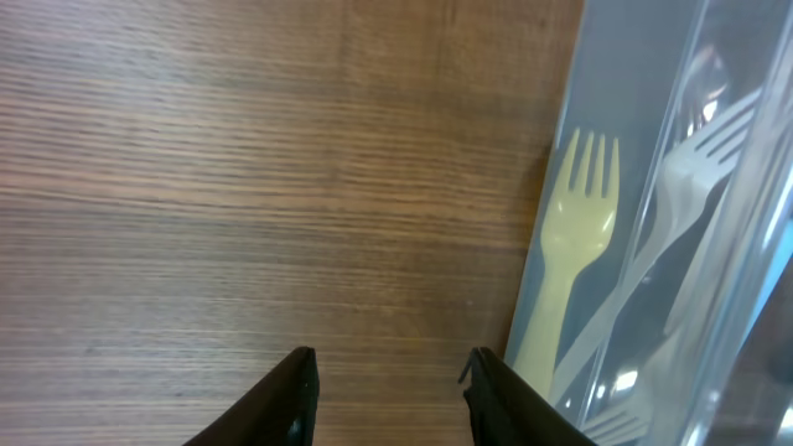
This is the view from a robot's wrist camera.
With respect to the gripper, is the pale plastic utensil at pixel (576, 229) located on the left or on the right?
right

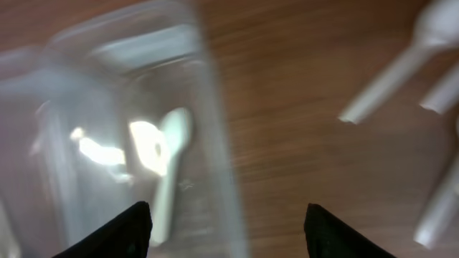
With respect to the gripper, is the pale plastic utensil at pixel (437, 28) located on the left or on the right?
right

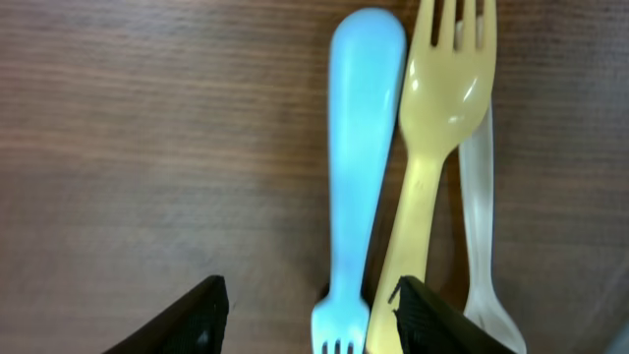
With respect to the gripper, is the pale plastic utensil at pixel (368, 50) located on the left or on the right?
right

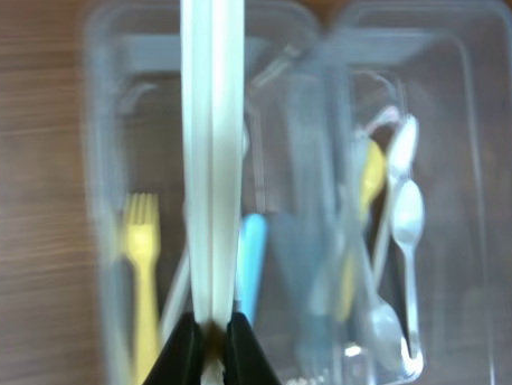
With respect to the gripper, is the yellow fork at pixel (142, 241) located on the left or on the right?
left

